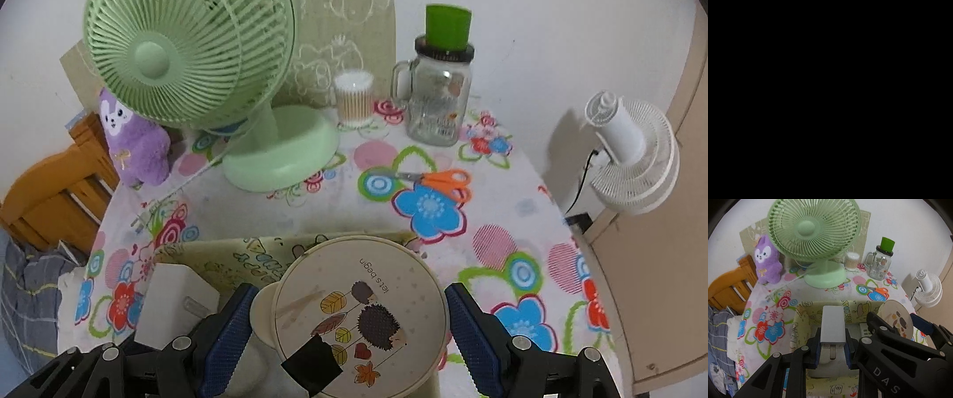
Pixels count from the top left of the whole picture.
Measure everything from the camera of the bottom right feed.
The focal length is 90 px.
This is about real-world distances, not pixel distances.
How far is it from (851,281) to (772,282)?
12.74 inches

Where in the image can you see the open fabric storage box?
[803,321]

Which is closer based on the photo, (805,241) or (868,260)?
(805,241)

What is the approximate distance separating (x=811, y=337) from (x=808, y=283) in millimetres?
203

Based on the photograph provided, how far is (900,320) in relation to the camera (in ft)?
0.357

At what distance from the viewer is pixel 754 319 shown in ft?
0.805

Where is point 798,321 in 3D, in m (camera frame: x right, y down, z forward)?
(-0.057, 0.026, 0.154)

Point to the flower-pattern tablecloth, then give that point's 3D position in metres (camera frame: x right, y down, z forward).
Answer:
(769, 318), at (-0.198, 0.041, 0.252)

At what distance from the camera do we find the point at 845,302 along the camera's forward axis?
6.83 inches

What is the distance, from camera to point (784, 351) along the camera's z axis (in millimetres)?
202

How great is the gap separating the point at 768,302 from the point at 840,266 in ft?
1.060

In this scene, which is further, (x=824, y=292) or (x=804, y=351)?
(x=824, y=292)

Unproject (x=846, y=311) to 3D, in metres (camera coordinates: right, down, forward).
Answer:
(0.030, 0.013, 0.191)

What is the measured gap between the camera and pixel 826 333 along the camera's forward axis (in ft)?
0.302

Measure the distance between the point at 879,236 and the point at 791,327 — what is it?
529 mm

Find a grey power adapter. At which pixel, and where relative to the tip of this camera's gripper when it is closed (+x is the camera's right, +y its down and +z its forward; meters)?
(833,325), offset (0.002, -0.014, -0.033)

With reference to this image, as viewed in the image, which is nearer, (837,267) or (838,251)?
(838,251)

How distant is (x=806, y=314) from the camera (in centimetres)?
18.7

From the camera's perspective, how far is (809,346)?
0.256ft

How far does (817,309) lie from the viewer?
0.596 feet
